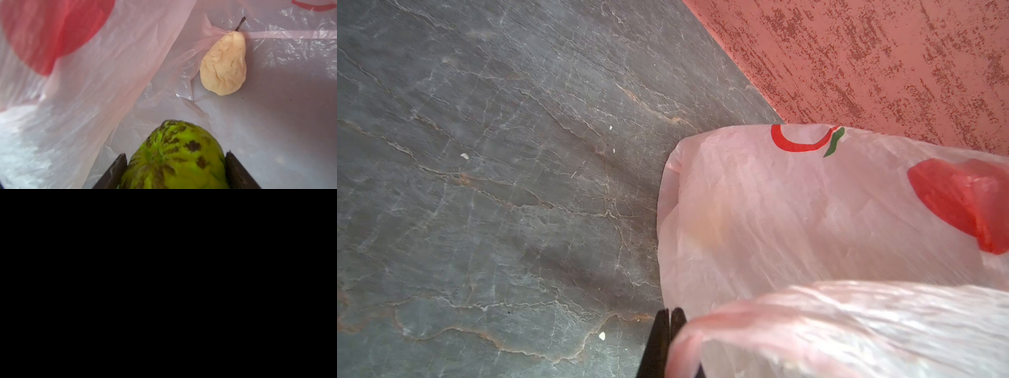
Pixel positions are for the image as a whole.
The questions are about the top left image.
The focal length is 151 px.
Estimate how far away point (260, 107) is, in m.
0.224
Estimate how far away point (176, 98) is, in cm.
28.4
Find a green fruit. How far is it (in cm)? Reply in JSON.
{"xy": [176, 174], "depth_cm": 7.0}
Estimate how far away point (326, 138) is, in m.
0.187
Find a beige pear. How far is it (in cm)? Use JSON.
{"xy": [223, 65], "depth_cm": 21.5}
